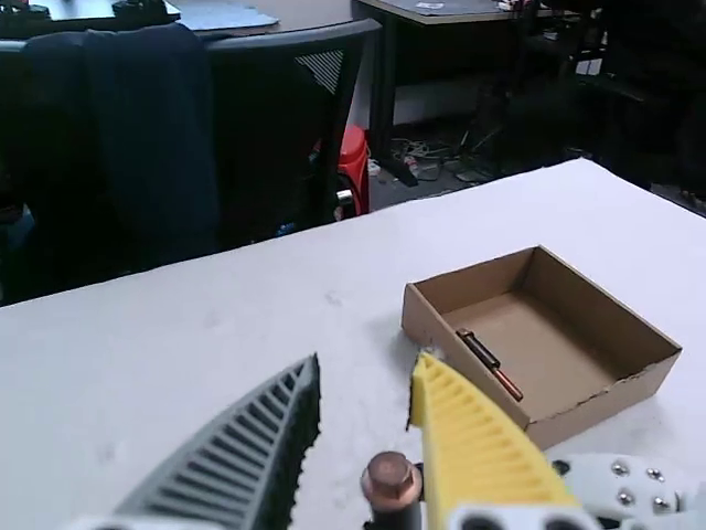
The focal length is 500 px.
I need to know which is nearer the camera, point (4, 451) or point (480, 319).
[A] point (480, 319)
[B] point (4, 451)
B
Is the distance from the camera to point (350, 233) greater than the distance to point (220, 451)?
[A] Yes
[B] No
A
distance from point (357, 448) to point (172, 488)?
[A] 33 cm
[B] 53 cm
A
Report the depth difference of point (357, 448) with respect to point (172, 488).
[A] 64 cm
[B] 133 cm
[C] 274 cm
[D] 31 cm
D
How far does the camera sit from point (75, 123)?
[A] 68 cm
[B] 24 cm
[C] 40 cm
[D] 114 cm
A
